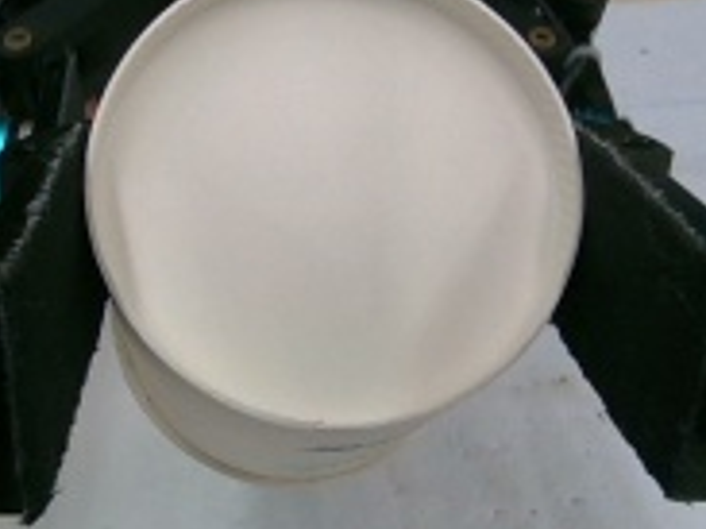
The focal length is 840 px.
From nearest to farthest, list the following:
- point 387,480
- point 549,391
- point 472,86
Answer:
1. point 472,86
2. point 387,480
3. point 549,391

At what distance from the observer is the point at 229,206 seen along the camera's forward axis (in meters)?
0.09

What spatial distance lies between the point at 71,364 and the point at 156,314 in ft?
0.04

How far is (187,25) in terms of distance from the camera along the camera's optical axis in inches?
3.63

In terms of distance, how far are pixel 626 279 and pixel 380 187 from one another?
0.089 ft

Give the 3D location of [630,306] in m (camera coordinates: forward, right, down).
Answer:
(0.088, 0.028, 0.004)

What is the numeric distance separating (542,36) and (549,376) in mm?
188

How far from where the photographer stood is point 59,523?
269 mm

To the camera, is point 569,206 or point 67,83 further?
point 67,83

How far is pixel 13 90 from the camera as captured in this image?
13.9 centimetres

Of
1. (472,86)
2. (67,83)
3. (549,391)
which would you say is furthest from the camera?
(549,391)

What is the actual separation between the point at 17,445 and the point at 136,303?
0.065 feet

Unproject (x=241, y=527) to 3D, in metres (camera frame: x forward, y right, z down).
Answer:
(0.270, -0.036, 0.084)

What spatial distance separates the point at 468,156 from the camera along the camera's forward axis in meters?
0.10

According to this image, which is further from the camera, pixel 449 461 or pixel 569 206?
pixel 449 461

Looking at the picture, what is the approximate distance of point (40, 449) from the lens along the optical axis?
8.0 cm

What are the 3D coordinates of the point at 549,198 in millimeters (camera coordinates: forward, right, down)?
(96, 21, -7)

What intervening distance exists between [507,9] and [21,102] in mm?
92

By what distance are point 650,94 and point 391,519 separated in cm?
31.2

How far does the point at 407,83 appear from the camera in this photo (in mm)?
95

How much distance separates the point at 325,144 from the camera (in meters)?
0.09

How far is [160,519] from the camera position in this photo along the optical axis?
271 millimetres
